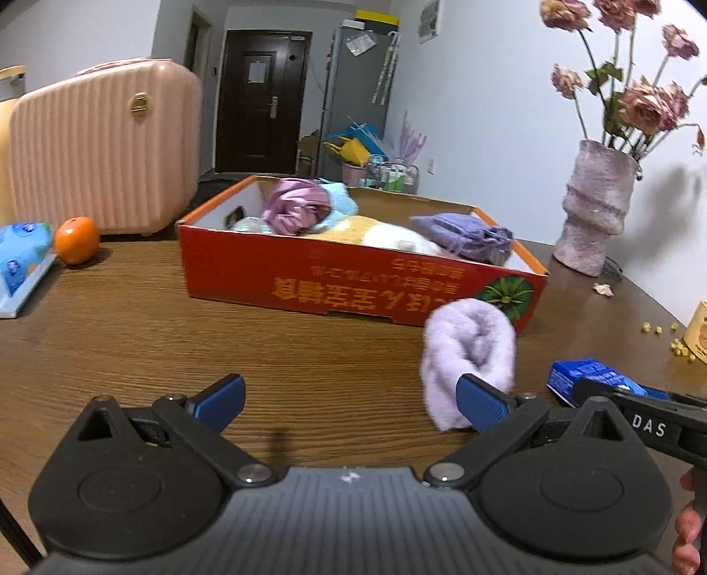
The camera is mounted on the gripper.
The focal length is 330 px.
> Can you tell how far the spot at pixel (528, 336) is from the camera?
29.8 centimeters
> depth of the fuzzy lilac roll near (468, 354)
19.3 centimeters
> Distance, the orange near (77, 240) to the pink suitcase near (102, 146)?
12.1 centimeters
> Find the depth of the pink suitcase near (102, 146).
29.0 centimeters
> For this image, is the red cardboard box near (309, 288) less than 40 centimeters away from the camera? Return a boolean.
True
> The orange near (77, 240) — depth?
27.9 centimeters
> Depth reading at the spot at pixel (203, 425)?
7.7 centimeters
